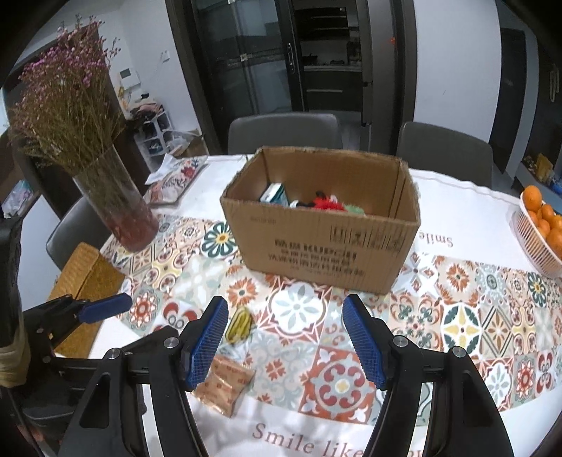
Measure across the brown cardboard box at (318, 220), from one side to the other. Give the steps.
True size: about 20.1 cm
Edges: (309, 281), (329, 149)
Size in the image = sqrt((329 - 309)^2 + (281 - 149)^2) = 134 px
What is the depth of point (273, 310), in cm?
31.2
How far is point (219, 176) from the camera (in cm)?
59.2
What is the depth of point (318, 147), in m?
0.583
